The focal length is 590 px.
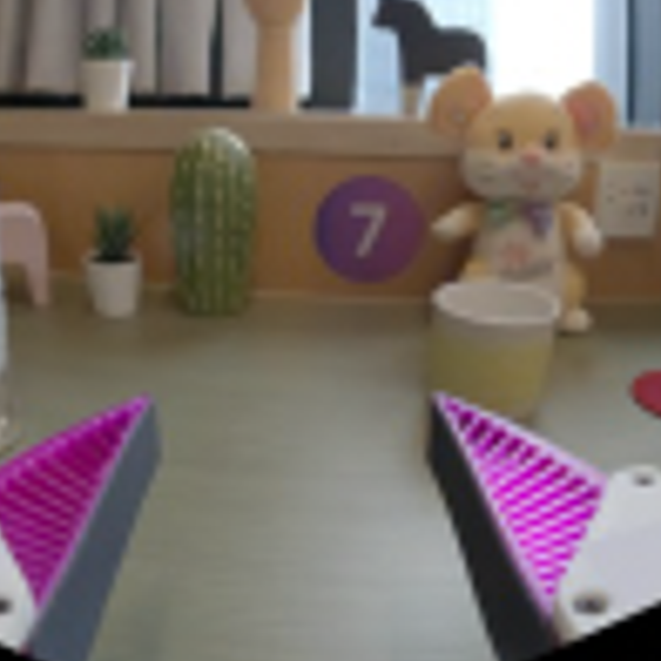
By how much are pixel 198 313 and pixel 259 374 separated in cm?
14.4

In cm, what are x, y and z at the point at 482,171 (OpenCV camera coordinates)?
(14.4, -14.3, 52.8)

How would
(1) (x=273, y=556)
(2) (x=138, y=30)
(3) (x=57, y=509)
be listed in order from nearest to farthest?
1. (3) (x=57, y=509)
2. (1) (x=273, y=556)
3. (2) (x=138, y=30)

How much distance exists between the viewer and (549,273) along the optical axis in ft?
1.775

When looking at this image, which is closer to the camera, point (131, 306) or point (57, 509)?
point (57, 509)

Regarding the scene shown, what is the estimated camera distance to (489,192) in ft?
1.757

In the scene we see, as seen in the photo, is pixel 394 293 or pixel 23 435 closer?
pixel 23 435

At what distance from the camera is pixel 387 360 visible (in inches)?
20.67

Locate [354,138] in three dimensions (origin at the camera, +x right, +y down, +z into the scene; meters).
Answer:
(0.026, -0.199, 0.594)

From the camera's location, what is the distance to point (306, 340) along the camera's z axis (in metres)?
0.557

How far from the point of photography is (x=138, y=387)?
1.477ft

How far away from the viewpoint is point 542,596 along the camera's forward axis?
82mm

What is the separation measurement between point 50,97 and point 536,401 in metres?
0.884

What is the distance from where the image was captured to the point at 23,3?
0.751 m

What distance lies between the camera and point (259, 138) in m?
0.596

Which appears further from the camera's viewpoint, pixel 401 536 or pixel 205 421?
pixel 205 421

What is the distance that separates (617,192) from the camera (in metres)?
0.602

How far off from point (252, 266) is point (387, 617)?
464 millimetres

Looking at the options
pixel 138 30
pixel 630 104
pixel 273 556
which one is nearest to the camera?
pixel 273 556

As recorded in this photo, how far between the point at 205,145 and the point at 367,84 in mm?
671

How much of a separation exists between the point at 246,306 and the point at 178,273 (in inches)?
3.26

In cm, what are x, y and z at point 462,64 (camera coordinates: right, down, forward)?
(15.6, -29.6, 61.5)

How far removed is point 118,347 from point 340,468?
0.829ft
